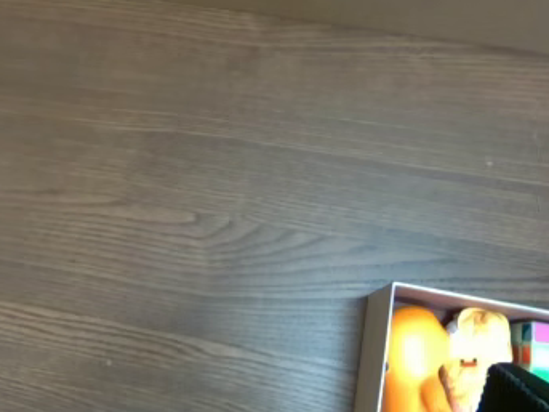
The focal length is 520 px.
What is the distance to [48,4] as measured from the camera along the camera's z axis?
60.3 cm

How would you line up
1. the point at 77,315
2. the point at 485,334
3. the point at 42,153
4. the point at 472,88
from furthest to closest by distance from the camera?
the point at 472,88, the point at 42,153, the point at 77,315, the point at 485,334

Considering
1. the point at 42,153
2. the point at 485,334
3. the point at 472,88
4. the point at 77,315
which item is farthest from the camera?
the point at 472,88

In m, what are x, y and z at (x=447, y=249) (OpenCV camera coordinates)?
(0.174, 0.043, 0.544)

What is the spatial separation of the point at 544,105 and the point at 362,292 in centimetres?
30.0

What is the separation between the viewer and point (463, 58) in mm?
611

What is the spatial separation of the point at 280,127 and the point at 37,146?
26.8 cm

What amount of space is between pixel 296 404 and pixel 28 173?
1.193 ft

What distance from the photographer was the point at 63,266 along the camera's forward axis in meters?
0.51

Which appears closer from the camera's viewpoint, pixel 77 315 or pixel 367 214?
pixel 77 315

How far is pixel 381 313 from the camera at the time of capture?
456 millimetres

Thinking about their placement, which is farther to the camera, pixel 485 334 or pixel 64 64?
pixel 64 64

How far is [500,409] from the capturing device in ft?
0.30

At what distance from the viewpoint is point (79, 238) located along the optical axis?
52.3cm

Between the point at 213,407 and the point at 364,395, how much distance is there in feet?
0.45

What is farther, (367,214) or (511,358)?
(367,214)

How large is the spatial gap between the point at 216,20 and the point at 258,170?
0.644 ft

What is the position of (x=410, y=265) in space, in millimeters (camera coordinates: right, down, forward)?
(135, 59, 537)

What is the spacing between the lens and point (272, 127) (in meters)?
0.57

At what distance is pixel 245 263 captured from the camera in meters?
0.53

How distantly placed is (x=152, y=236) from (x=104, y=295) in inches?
2.98

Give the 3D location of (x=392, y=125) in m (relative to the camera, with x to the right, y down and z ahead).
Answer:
(0.128, -0.088, 0.581)

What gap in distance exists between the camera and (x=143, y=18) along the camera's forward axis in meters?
0.60
